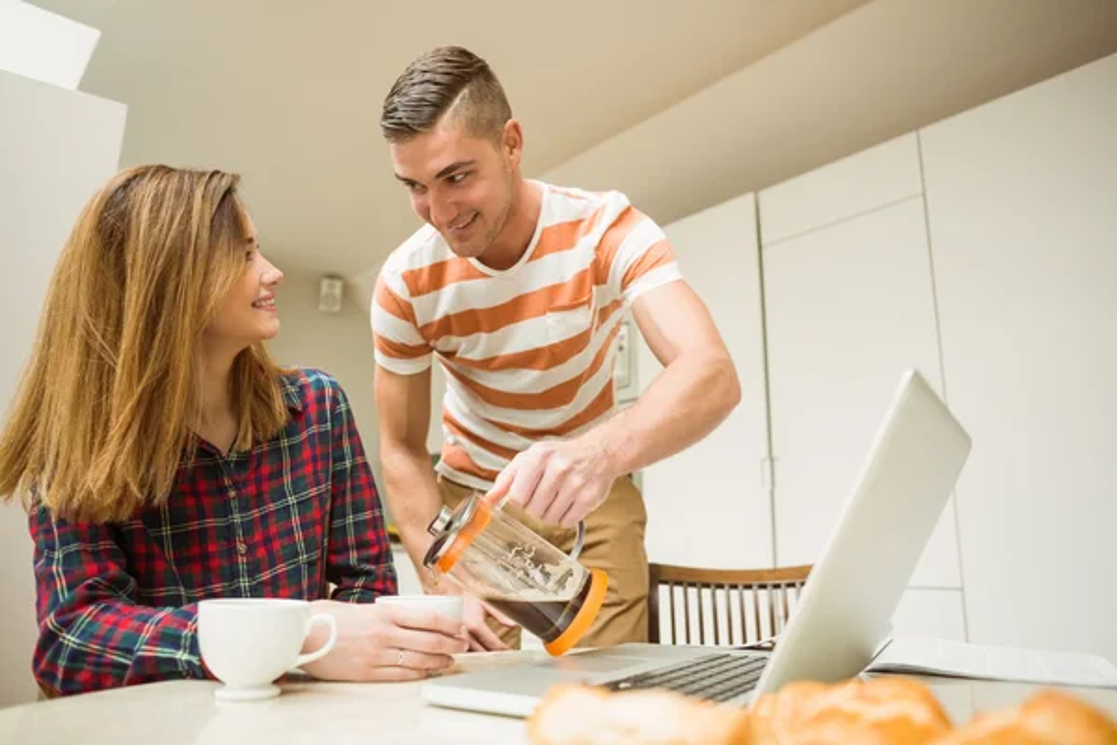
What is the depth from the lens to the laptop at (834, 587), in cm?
50.1
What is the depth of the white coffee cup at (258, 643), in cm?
54.9
